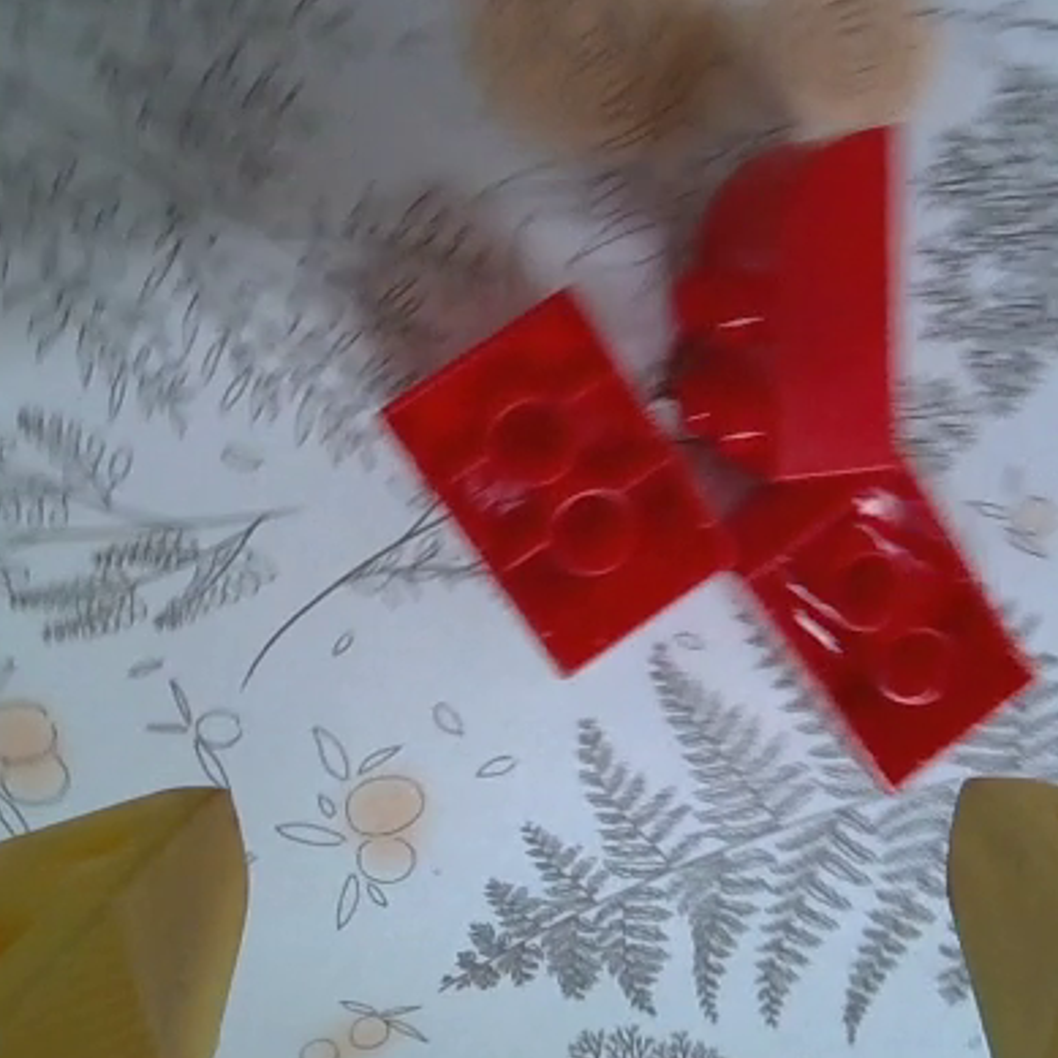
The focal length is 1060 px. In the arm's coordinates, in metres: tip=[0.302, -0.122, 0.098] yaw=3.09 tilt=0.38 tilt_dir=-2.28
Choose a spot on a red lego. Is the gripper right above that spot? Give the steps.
Red lego: pixel (529, 433)
Where the gripper would land: (475, 580)
Gap right in the image ≈ 0.006 m
Gap up in the image ≈ 0.027 m
Image right, in the arm's axes = (cos(yaw), sin(yaw)) = (cos(3.09), sin(3.09)) = (-0.999, 0.052)
Image up, in the arm's axes = (-sin(yaw), cos(yaw)) = (-0.052, -0.999)
Move = gap right × image right + gap up × image up = 0.006 × (-0.999, 0.052) + 0.027 × (-0.052, -0.999) = (-0.007, -0.027) m
New position = tip + move = (0.302, -0.122) + (-0.007, -0.027) = (0.295, -0.149) m
Length of the move = √((-0.007)² + (-0.027)²) = 0.028 m
Lined up (within 0.02 m)? 0.028 ≥ 0.02, so no
